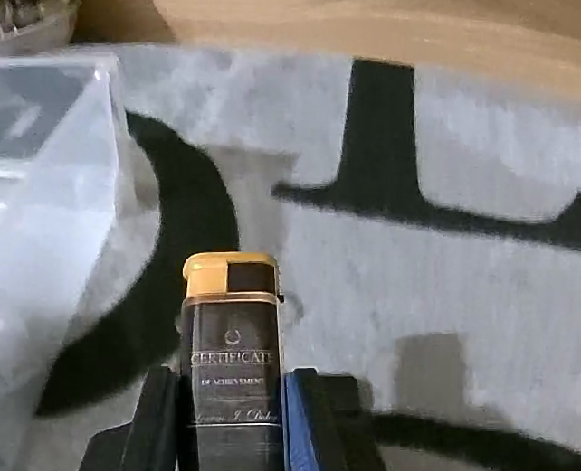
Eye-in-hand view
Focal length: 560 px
**Question:** please estimate depth for the grey mat near (512, 331)
(in centimeters)
If it isn't there, say "absent".
**Answer:** 21.6 centimeters.

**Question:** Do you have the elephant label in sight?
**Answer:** no

**Question:** Is a black lighter in the frame?
**Answer:** yes

